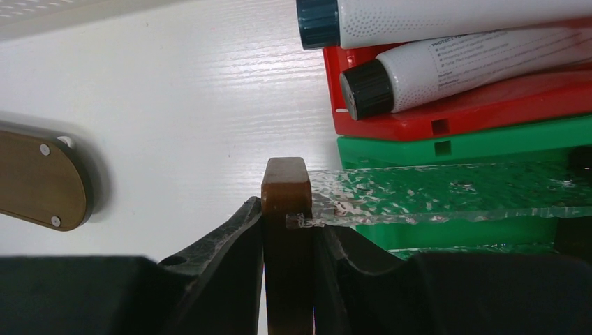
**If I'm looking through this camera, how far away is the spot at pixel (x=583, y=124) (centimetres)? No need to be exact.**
~11 cm

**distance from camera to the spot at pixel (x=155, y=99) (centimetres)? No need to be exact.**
~27 cm

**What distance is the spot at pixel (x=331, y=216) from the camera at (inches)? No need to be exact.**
~4 in

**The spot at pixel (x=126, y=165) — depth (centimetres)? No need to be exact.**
~30 cm

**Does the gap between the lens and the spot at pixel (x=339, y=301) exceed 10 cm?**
No

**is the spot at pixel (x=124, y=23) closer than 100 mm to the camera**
No

